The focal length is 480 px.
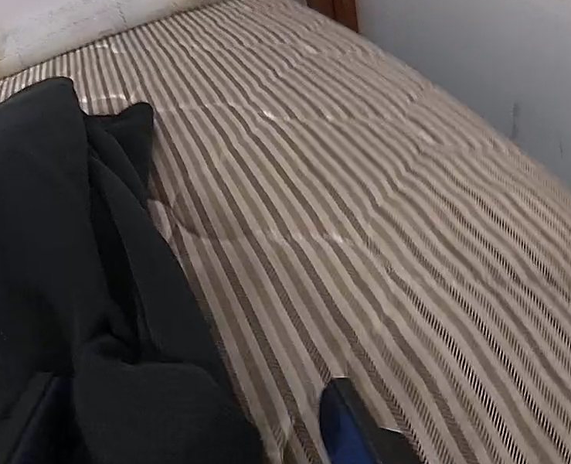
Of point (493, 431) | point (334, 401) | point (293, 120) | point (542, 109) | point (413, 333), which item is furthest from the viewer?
point (542, 109)

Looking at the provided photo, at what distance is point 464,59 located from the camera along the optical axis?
47.9 cm

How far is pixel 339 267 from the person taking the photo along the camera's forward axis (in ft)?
0.699

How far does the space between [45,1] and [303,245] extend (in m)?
0.519

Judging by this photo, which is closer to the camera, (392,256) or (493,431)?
(493,431)

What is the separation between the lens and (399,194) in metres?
0.244

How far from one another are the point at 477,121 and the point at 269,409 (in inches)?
8.97

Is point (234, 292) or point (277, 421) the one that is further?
point (234, 292)

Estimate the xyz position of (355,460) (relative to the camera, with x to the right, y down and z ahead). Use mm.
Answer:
(16, 46, 91)

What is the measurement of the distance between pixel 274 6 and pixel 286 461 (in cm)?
49.4

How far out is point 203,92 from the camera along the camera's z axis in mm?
368

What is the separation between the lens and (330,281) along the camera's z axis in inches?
8.14

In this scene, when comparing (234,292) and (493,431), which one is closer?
(493,431)

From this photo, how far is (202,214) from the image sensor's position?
25.3cm

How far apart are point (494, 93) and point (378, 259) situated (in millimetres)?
345

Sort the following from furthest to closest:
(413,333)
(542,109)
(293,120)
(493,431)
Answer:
(542,109) → (293,120) → (413,333) → (493,431)

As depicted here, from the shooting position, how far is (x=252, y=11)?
0.501 metres

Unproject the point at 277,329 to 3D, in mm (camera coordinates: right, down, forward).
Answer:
(-3, 39, 191)

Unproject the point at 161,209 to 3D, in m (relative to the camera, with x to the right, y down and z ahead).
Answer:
(-0.070, -0.013, 0.264)

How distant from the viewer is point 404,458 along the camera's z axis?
83 mm

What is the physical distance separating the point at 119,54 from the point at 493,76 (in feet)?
1.302

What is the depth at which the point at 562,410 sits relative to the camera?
14.7 centimetres

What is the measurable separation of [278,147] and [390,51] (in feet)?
1.302
